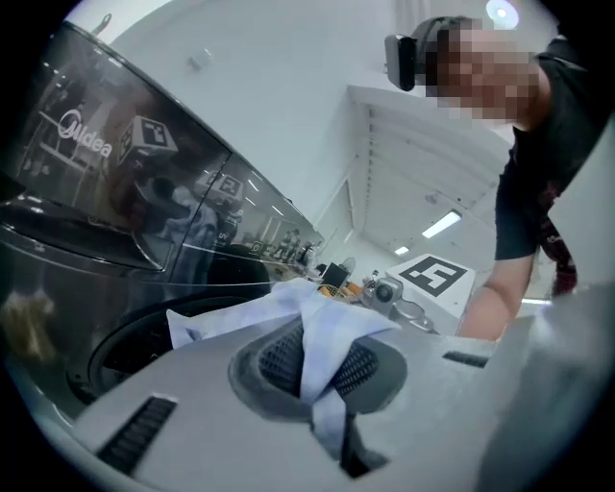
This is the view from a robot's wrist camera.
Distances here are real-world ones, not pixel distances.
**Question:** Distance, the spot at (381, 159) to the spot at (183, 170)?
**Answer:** ~2.63 m

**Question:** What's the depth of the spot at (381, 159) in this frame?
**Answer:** 2.01 m or so.

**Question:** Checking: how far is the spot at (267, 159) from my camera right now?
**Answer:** 0.91 m from the camera.

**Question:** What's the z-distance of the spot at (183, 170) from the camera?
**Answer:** The camera is 0.07 m from the spot at (183, 170).

